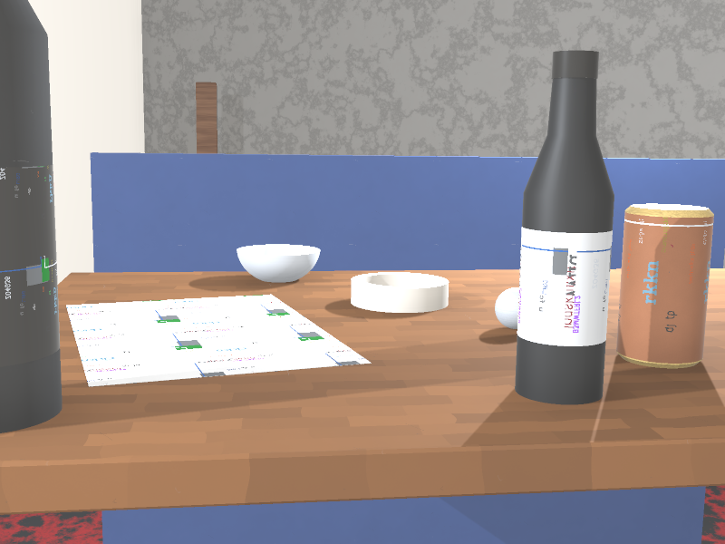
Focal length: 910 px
camera depth of the can at (x=664, y=285):
69.0 centimeters
camera depth of the bottle at (x=565, y=247):
59.1 centimeters
camera depth of the surface at (x=0, y=418):
53.4 centimeters
